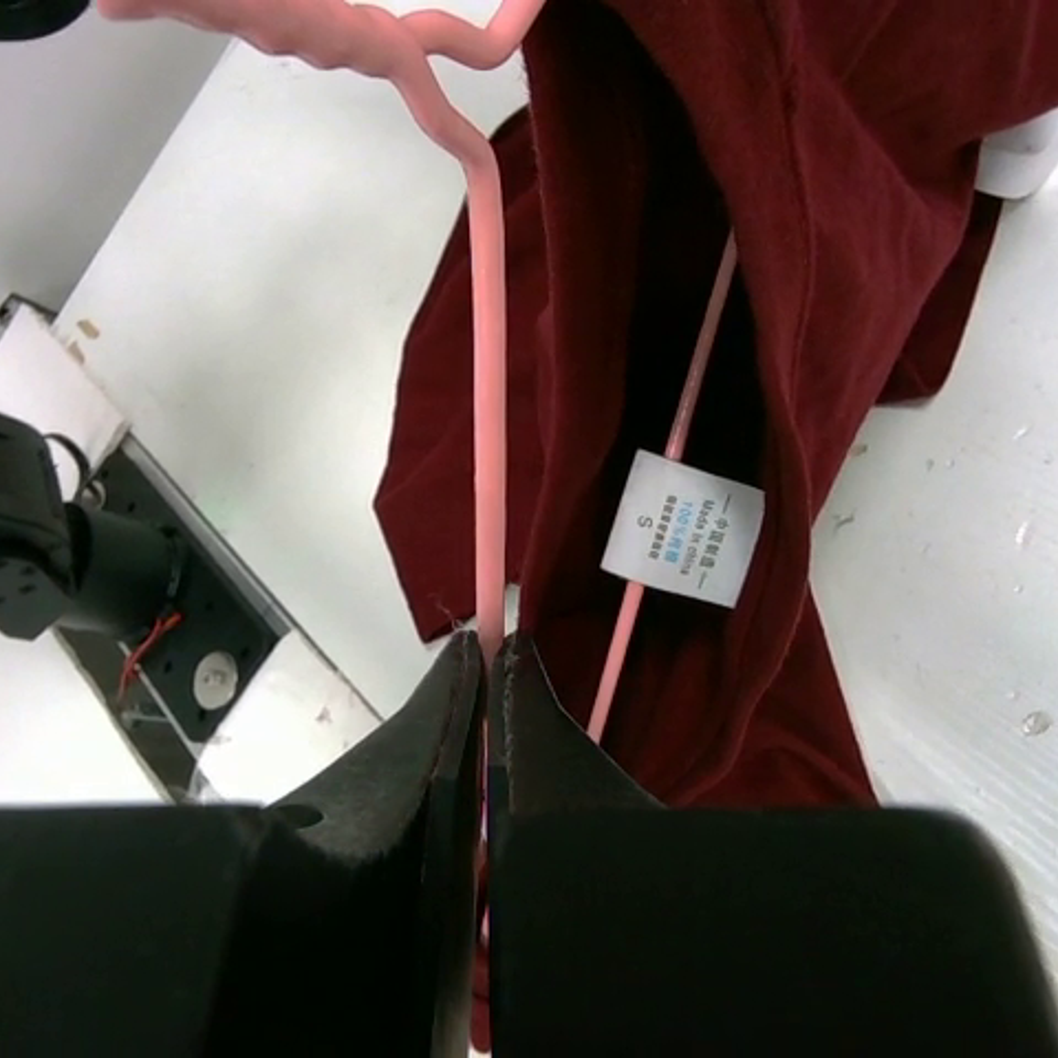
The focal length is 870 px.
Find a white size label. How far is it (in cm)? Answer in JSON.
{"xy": [688, 523], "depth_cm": 19.3}
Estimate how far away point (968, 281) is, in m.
0.306
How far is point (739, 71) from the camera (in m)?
0.139
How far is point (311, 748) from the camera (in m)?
0.408
